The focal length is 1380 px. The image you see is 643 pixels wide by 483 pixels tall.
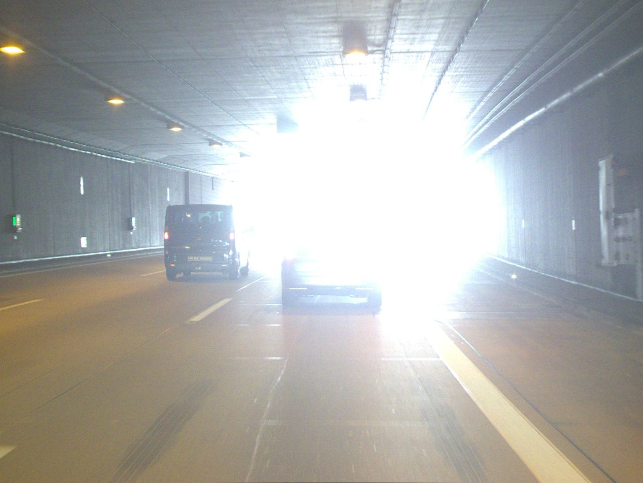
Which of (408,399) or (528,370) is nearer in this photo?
(408,399)

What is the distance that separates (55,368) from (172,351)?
89.8 inches

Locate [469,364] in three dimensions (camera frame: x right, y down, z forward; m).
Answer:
(1.62, 1.34, 15.06)

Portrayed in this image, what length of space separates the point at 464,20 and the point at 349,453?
16883 millimetres

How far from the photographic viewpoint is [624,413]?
11269 millimetres

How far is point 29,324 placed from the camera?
20377mm

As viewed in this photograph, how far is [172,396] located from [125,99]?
84.4 ft

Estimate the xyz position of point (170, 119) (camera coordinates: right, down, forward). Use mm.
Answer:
(-5008, -4040, 45879)

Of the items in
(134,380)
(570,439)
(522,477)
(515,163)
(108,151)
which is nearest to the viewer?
(522,477)

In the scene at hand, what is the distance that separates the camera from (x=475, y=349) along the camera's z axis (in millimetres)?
16966

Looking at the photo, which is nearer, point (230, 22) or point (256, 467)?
point (256, 467)

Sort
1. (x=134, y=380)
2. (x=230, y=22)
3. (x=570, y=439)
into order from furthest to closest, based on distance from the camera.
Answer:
(x=230, y=22) → (x=134, y=380) → (x=570, y=439)

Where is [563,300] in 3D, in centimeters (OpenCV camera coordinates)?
(475, 115, 2699)

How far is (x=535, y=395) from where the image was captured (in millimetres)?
12450

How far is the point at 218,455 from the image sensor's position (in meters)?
9.18

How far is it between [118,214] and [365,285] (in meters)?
37.9

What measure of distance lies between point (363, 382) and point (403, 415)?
2.37 m

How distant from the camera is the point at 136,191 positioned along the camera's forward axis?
63368 millimetres

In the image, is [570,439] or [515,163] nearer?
[570,439]

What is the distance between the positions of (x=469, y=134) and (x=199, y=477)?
5020cm

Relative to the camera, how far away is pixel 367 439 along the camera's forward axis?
992 centimetres

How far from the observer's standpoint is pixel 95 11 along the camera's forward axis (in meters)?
22.7

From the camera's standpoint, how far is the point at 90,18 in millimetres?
23424
